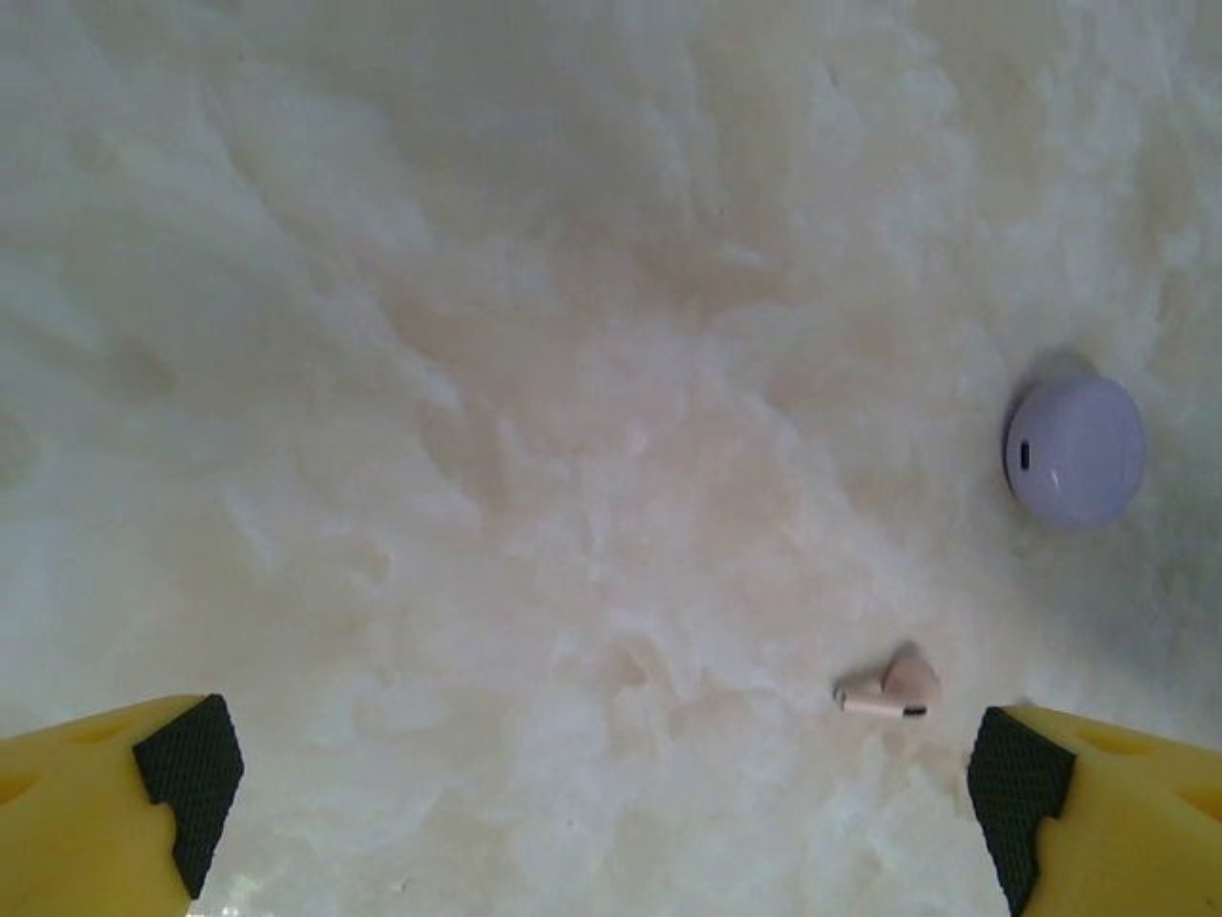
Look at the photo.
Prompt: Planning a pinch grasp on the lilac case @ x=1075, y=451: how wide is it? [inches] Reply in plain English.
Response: Best guess: 1.9 inches.

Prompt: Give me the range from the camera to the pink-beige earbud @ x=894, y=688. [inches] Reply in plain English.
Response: 8.5 inches, roughly.

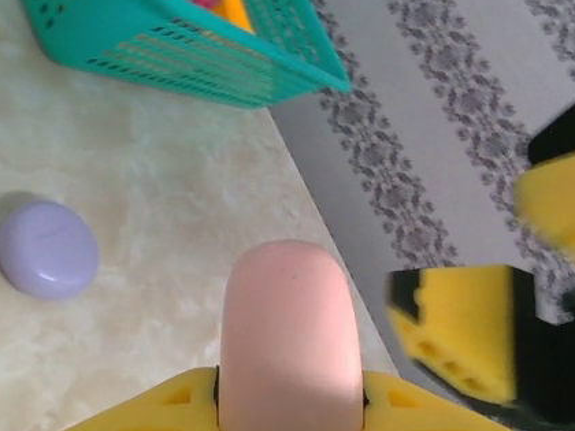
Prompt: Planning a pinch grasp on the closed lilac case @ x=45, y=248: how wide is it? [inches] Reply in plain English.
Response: Best guess: 1.9 inches.

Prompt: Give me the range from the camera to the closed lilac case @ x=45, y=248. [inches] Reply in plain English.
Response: 9.7 inches, roughly.

